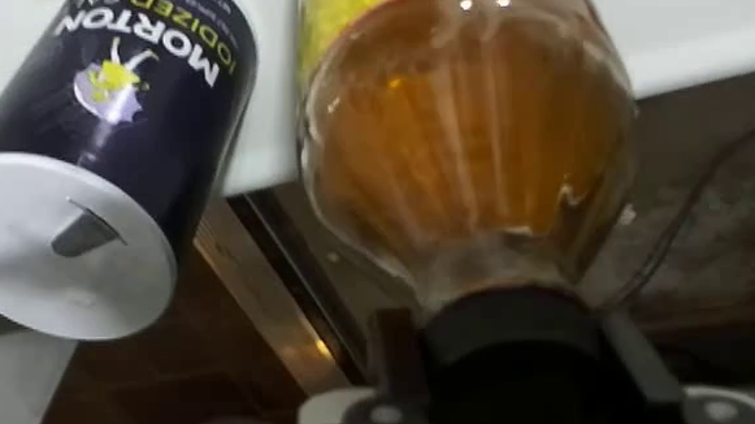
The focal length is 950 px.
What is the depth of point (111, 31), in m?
0.338
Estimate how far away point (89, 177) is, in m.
0.293
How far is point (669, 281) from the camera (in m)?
1.542
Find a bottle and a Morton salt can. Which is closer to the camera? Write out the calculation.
Bottle: pixel (465, 91), depth ~ 16.7 cm
Morton salt can: pixel (73, 191), depth ~ 29.7 cm
Comparison: 16.7 < 29.7
Closer to the camera: bottle
